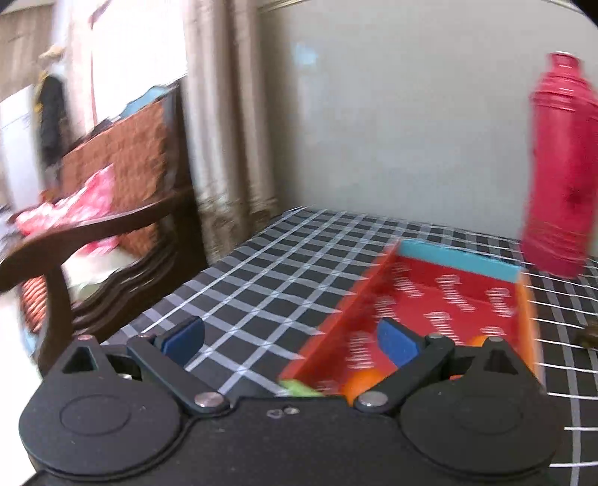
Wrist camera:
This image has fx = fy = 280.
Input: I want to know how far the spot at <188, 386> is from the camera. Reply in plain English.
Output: 6.3 cm from the camera.
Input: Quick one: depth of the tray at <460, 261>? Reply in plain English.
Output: Close to 28.0 cm.
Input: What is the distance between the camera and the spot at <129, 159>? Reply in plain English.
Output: 75.2 cm from the camera.
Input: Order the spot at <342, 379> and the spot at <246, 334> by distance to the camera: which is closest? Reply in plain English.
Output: Closer: the spot at <342, 379>
